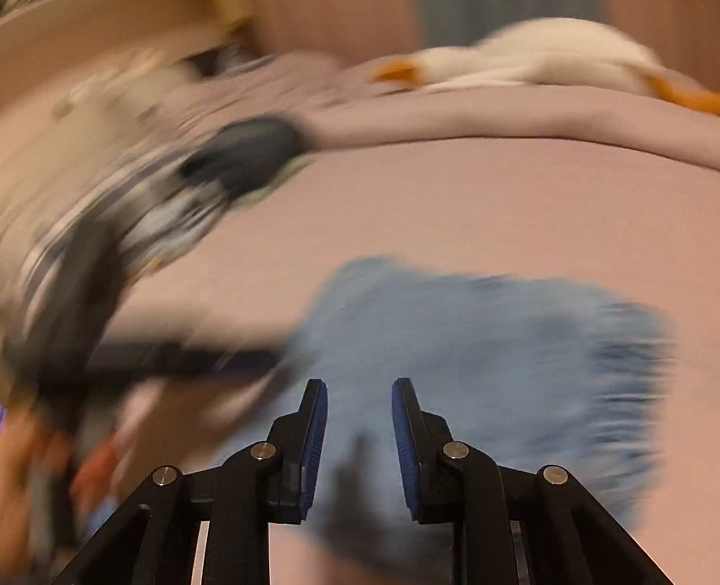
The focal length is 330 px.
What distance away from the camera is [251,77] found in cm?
89.7

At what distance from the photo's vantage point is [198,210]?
0.525 metres

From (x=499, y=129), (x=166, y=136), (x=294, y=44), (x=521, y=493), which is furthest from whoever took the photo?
(x=294, y=44)

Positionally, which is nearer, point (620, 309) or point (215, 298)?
point (620, 309)

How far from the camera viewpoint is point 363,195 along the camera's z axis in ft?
1.406

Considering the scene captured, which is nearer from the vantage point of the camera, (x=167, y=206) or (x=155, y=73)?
(x=167, y=206)

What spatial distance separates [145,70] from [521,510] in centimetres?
144.6

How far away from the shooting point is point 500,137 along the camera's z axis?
46.4 cm

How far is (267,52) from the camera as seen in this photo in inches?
45.93

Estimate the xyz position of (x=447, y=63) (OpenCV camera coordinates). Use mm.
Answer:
(197, -523, 605)

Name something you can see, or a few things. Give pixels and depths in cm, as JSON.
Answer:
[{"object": "pants", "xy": [472, 366], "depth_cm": 19.3}]

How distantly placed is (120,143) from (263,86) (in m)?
0.492

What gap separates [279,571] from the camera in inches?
5.05

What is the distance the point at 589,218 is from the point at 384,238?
21.5cm

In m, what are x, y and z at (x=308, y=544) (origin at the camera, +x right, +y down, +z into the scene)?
(-0.028, 0.134, 0.137)

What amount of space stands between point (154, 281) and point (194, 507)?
475mm

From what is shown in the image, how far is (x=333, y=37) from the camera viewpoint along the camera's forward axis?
1118 mm

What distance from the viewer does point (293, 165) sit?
24.10 inches
